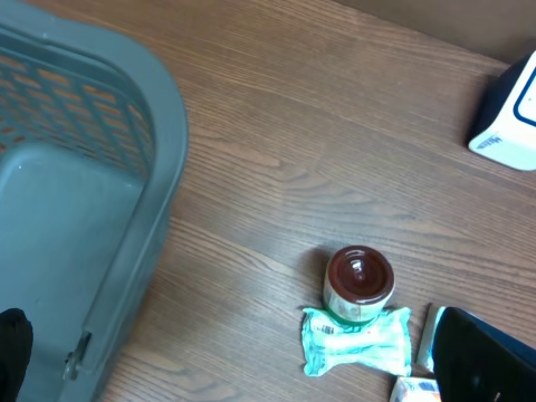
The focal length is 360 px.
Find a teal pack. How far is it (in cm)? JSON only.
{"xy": [372, 344], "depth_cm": 40.8}
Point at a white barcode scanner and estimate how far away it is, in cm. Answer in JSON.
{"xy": [526, 123], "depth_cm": 41.6}
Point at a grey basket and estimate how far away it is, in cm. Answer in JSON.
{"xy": [25, 126], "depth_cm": 40.5}
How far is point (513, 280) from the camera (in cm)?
44.6
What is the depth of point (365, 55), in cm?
50.5
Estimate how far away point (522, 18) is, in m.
0.435
